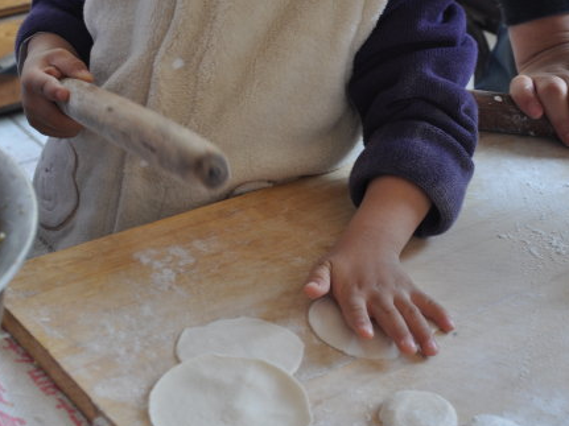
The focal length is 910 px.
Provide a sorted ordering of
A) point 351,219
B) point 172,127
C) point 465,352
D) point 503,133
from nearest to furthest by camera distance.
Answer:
1. point 172,127
2. point 465,352
3. point 351,219
4. point 503,133

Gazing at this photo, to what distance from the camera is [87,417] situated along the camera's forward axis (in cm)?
70

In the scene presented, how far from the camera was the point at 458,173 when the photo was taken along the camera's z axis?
0.95 meters

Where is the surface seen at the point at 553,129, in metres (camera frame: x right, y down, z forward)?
(0.34, -0.11, 1.18)

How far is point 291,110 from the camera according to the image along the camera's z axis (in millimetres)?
1032

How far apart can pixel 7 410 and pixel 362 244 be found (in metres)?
0.36

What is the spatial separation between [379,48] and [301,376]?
42cm

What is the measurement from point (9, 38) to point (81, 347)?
5.74ft

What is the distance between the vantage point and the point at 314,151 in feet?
3.44

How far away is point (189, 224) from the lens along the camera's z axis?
0.92 meters

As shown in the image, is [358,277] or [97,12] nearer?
[358,277]

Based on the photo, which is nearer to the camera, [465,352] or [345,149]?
[465,352]

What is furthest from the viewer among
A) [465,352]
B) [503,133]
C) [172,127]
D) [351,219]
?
[503,133]

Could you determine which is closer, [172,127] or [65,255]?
[172,127]

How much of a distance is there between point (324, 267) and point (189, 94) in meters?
0.29

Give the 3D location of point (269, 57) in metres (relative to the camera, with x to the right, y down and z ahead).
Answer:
(-0.02, -0.17, 1.01)

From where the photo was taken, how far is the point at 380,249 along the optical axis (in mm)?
876

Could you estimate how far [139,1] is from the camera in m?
1.05

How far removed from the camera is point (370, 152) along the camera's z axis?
0.96 metres

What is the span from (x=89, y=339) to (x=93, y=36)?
488 mm

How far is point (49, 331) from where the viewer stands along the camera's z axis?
0.75m

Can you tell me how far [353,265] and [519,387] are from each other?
0.62ft

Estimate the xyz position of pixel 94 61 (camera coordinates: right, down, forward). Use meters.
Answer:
(-0.23, -0.18, 1.09)
